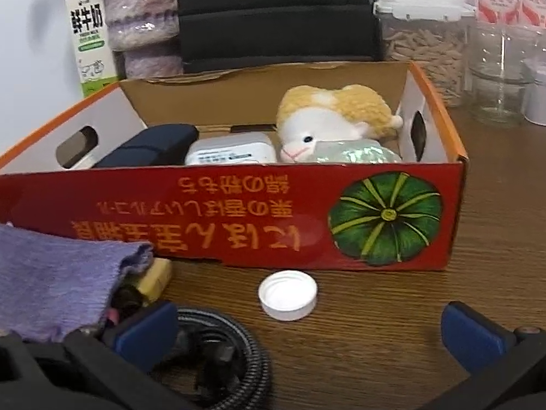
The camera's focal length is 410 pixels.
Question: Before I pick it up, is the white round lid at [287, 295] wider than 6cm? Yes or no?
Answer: No

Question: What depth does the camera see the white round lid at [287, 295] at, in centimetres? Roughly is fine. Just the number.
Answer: 21

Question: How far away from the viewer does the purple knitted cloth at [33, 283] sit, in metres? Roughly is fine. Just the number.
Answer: 0.20

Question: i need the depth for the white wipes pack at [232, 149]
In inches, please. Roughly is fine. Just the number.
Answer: 11

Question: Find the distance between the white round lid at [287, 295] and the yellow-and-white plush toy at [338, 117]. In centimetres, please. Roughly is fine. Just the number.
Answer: 16

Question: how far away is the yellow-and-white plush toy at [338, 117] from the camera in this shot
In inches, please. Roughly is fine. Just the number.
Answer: 12

